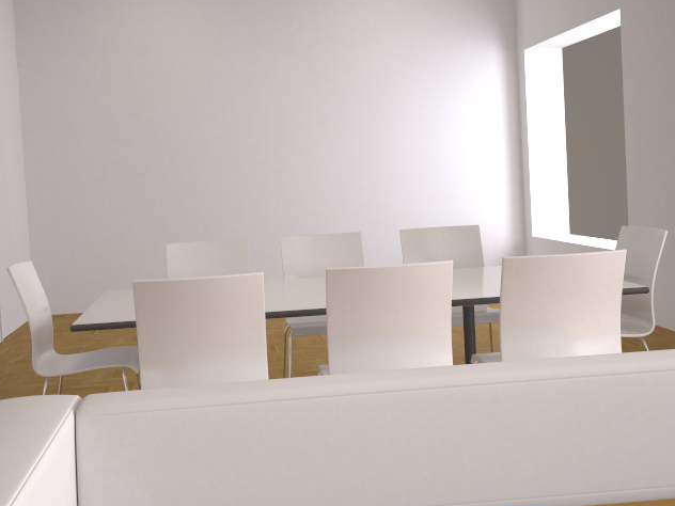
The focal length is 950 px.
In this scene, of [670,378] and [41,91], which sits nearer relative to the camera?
[670,378]

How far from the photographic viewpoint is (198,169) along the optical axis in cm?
971

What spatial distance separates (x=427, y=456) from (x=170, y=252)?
3.75 meters

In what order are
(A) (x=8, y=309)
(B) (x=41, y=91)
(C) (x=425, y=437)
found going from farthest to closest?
(B) (x=41, y=91), (A) (x=8, y=309), (C) (x=425, y=437)

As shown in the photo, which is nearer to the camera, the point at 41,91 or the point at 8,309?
the point at 8,309

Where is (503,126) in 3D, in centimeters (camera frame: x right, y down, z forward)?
(175, -134, 1009)

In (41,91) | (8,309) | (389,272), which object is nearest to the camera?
(389,272)

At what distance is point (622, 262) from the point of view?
361 centimetres

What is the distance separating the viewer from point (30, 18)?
9.37 m

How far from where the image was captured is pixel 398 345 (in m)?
3.57

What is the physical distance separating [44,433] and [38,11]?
8.64 meters

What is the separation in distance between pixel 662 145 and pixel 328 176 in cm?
380

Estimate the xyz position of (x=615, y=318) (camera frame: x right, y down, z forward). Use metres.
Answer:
(1.06, 0.25, 3.69)

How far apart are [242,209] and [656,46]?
447 centimetres

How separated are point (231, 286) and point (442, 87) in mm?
6992

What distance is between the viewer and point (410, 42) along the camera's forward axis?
9892mm

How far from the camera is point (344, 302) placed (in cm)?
351

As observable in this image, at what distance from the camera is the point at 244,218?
386 inches

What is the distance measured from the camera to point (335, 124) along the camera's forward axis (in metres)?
9.85

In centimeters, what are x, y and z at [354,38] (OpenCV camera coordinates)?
(17, -223, 981)

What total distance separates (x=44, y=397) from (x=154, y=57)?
26.7 ft

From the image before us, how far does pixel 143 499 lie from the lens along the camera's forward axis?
5.76 feet

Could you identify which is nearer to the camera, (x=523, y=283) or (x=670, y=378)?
(x=670, y=378)
